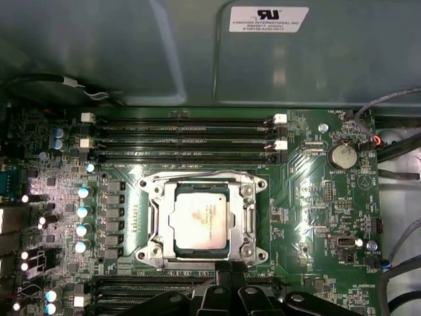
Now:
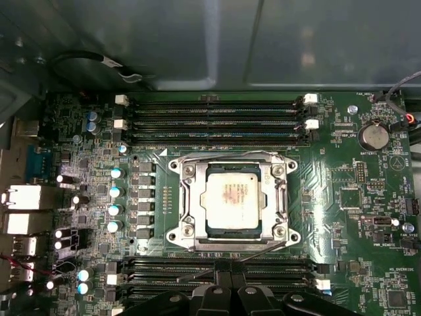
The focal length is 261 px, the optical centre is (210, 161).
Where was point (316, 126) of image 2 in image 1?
[285, 147]
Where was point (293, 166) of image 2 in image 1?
[262, 185]
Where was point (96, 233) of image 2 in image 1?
[64, 252]
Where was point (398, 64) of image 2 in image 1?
[365, 88]
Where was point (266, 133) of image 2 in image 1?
[236, 151]
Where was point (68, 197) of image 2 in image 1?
[36, 215]
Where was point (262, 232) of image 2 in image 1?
[230, 252]
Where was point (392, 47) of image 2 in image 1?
[357, 75]
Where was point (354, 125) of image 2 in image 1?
[325, 143]
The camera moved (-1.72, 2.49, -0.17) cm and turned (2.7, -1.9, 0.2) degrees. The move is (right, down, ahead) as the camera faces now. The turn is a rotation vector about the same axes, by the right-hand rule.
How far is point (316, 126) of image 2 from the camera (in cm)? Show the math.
In image 1: (285, 147)
Lens distortion: small
Without the rotation = (285, 147) rotated by (-2.7, 1.9, -0.2) degrees = (294, 159)
Disparity in y = 159 - 126 = 33 px
Pixels from centre = 159 - 161 = -2 px
Depth = (focal length * move down - pixels from centre * move ahead) / disparity = (261 * 2.49 - (-2) * (-0.17)) / 33 = (649.89 - 0.34) / 33 = 649.55 / 33 = 19.7 cm
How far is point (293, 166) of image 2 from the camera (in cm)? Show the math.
In image 1: (262, 185)
Lens distortion: small
Without the rotation = (262, 185) rotated by (-2.7, 1.9, -0.2) degrees = (271, 197)
Disparity in y = 197 - 166 = 31 px
Pixels from centre = 197 - 161 = 36 px
Depth = (focal length * move down - pixels from centre * move ahead) / disparity = (261 * 2.49 - 36 * (-0.17)) / 31 = (649.89 - (-6.12)) / 31 = 656.01 / 31 = 21.2 cm
